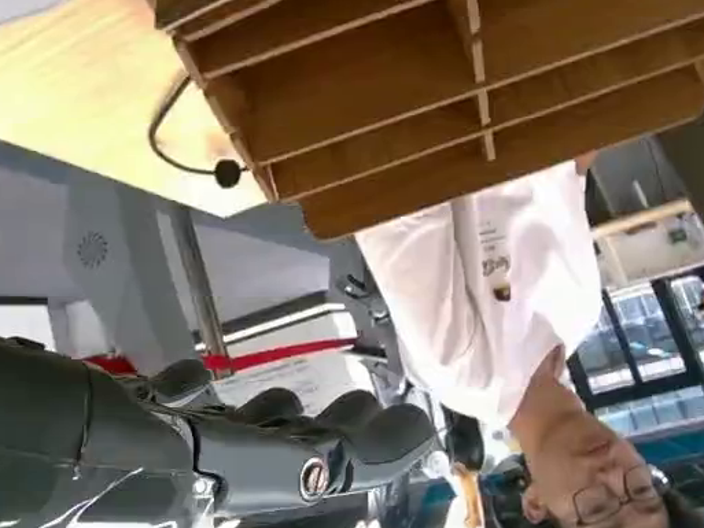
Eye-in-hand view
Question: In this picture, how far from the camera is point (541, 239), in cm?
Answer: That's 93 cm.

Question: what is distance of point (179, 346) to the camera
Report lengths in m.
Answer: Close to 1.50 m.

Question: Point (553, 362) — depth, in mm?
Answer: 937 mm.

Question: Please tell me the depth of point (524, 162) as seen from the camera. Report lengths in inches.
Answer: 12 in or so.

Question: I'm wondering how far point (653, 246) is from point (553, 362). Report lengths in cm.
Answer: approx 213 cm

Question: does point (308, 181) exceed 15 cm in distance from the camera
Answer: Yep

